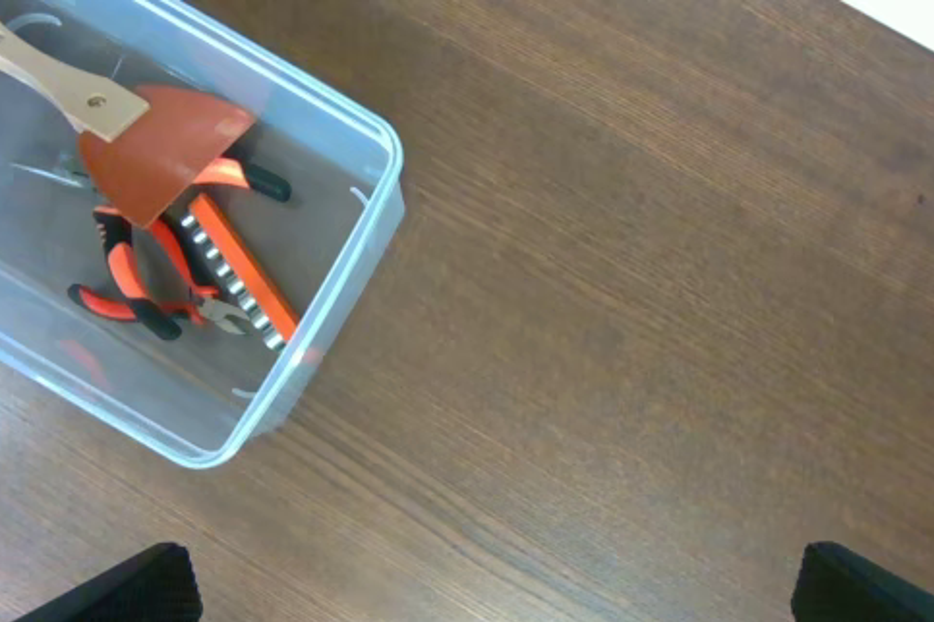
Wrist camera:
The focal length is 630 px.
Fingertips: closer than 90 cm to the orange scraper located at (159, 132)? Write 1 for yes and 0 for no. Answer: 1
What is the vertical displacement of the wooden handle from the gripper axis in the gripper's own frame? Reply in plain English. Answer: Measured in the wrist cam image, the wooden handle's vertical distance from the end effector's aim line is 5 cm up.
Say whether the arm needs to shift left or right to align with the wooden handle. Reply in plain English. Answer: The side of the gripper that the wooden handle is on is the left.
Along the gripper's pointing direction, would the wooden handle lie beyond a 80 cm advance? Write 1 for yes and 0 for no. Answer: 0
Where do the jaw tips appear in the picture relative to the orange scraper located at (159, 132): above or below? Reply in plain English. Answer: In the picture, the jaw tips are below the orange scraper located at (159, 132).
